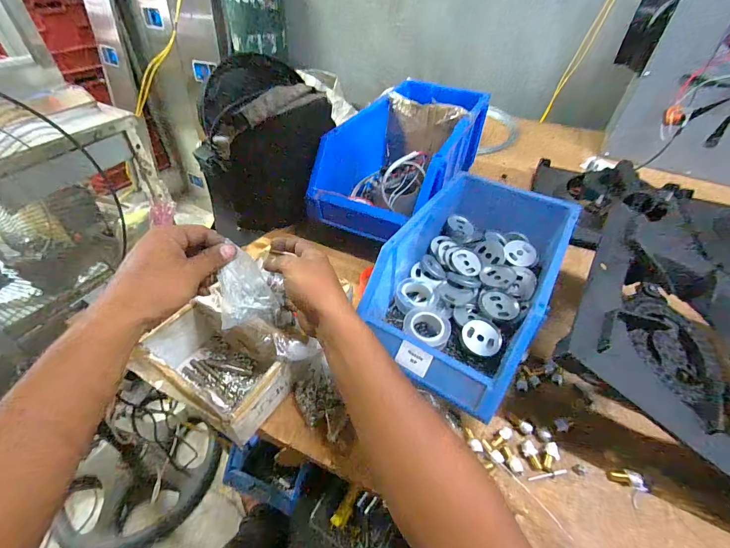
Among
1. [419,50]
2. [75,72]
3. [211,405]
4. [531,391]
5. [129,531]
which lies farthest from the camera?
[75,72]

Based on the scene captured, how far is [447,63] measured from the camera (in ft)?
4.13

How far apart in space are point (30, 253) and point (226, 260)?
1589 mm

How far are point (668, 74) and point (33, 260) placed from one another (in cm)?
214.7

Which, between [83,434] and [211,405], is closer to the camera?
[83,434]

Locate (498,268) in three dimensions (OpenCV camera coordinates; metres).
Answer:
(0.205, -0.009, 0.525)

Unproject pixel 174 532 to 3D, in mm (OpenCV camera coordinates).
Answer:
(-539, 730, 962)

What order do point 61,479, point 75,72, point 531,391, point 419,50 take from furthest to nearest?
1. point 75,72
2. point 419,50
3. point 531,391
4. point 61,479

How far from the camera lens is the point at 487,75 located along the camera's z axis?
120.8 cm

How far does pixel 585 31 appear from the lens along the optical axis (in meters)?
0.98

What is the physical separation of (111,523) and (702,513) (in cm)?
132.8

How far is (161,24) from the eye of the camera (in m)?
1.55

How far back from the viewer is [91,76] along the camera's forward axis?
197.2 centimetres

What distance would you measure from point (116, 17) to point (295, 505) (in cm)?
214.3

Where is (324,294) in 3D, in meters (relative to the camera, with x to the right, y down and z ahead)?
(-0.039, 0.019, 0.329)

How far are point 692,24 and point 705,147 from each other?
27.7cm

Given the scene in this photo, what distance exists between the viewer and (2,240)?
4.503ft

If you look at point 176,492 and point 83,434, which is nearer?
point 83,434

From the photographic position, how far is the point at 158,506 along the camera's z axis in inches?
39.50

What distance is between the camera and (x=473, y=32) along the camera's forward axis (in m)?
1.17

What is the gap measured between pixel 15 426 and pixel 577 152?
3.887 ft

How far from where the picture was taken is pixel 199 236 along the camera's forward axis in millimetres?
339

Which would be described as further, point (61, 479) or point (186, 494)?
point (186, 494)
